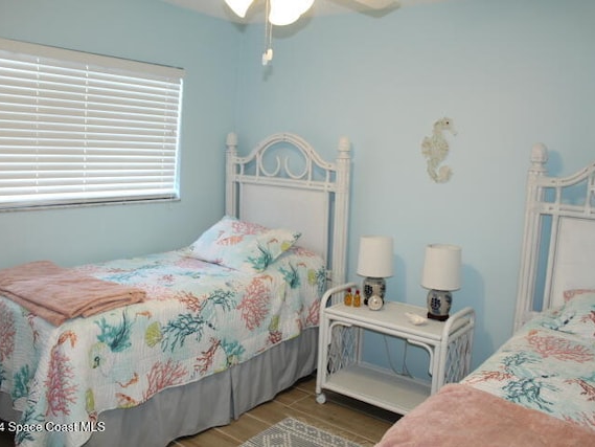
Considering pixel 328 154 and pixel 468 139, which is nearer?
pixel 468 139

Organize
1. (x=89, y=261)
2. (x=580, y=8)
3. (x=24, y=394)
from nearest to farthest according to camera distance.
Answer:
(x=24, y=394)
(x=580, y=8)
(x=89, y=261)

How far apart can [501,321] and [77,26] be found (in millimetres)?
2886

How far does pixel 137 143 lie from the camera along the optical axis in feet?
11.4

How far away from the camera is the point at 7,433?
8.42 feet

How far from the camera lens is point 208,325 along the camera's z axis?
2.67 metres

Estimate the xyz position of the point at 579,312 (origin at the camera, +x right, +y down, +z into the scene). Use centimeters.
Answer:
(125, 39, 238)

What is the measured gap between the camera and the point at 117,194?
3384mm

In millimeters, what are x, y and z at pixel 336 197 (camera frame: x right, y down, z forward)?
(247, -167, 3429)

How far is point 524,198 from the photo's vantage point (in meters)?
2.88

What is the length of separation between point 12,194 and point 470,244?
2.54m

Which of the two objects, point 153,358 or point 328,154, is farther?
point 328,154

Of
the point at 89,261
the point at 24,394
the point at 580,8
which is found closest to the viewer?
the point at 24,394

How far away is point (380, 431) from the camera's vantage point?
9.21ft

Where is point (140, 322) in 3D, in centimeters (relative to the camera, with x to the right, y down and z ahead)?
(-69, 44, 237)

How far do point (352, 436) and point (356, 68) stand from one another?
2195 mm

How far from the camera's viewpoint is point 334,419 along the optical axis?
2.92 metres

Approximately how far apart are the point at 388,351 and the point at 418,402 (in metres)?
0.62

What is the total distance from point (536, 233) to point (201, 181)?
225 centimetres

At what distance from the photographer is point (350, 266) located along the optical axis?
358 centimetres

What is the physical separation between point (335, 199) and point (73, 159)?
5.27ft

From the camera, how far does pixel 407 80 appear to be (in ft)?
10.6

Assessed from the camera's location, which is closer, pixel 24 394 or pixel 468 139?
pixel 24 394
